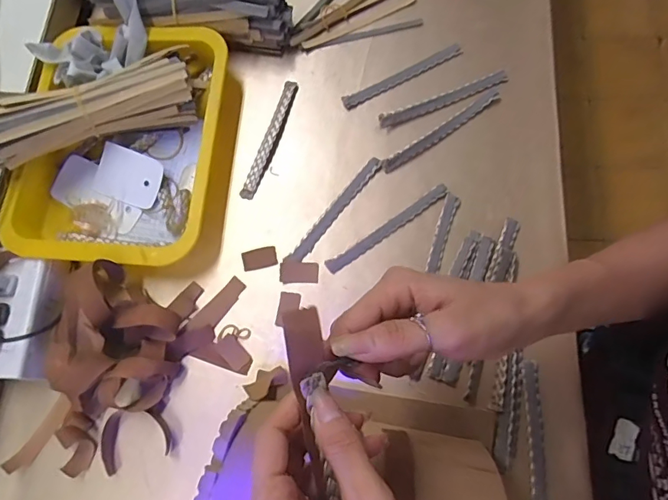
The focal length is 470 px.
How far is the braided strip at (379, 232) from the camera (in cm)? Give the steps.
Edges: (327, 269), (447, 188)
Real size ≈ 14.0 cm
Apparent size = √((447 - 327)² + (269 - 188)²) = 145 px
Depth = focal length · real size / apparent size = 470 · 14.0 / 145 = 45.4 cm
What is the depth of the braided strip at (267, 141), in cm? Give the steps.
Edges: (294, 81), (245, 199)
Real size ≈ 13.3 cm
Apparent size = √((294 - 245)² + (199 - 81)²) = 128 px
Depth = focal length · real size / apparent size = 470 · 13.3 / 128 = 48.8 cm
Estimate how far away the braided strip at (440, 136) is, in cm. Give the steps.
Edges: (383, 170), (499, 93)
Real size ≈ 14.2 cm
Apparent size = √((499 - 383)² + (170 - 93)²) = 139 px
Depth = focal length · real size / apparent size = 470 · 14.2 / 139 = 48.0 cm
